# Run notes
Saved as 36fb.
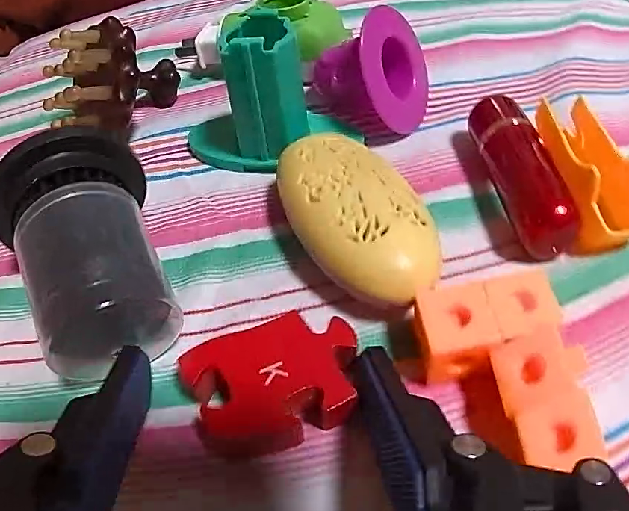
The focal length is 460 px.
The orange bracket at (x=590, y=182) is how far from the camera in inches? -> about 5.4 in
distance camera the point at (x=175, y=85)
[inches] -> about 8.6 in
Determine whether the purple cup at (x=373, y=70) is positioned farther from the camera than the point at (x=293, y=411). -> yes
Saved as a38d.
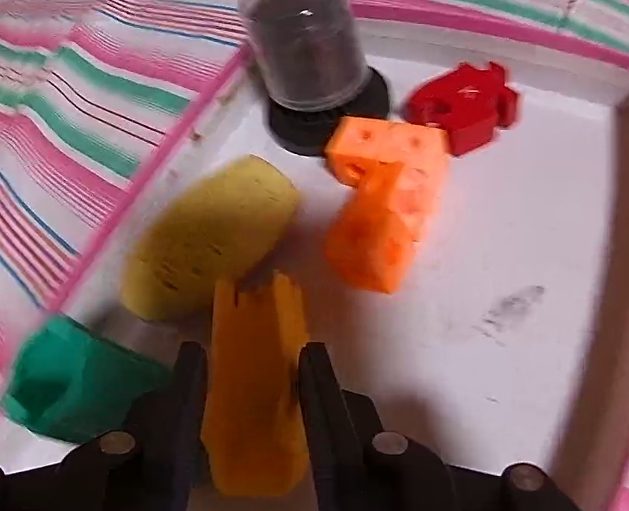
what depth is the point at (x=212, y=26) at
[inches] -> about 10.3 in
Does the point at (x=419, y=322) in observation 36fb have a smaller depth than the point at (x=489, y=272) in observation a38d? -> yes
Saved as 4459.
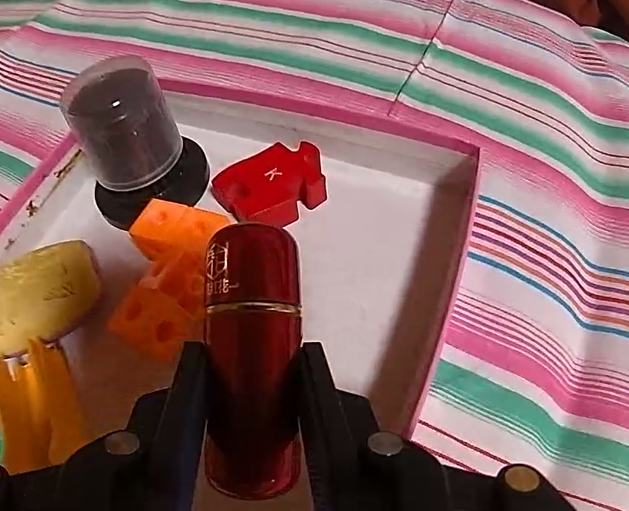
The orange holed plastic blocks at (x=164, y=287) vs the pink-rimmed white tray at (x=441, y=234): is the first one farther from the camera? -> no
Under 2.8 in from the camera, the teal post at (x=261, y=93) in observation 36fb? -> no
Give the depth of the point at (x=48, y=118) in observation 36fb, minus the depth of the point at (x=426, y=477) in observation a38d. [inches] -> 6.2 in
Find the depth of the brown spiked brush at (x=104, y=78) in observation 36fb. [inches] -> about 7.1 in
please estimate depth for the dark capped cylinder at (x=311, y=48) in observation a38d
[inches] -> about 6.2 in
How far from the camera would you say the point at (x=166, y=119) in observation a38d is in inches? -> about 9.1 in
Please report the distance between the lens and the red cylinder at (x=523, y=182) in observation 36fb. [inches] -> about 5.8 in
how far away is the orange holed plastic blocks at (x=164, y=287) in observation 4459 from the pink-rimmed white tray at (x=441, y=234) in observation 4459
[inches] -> about 4.5 in
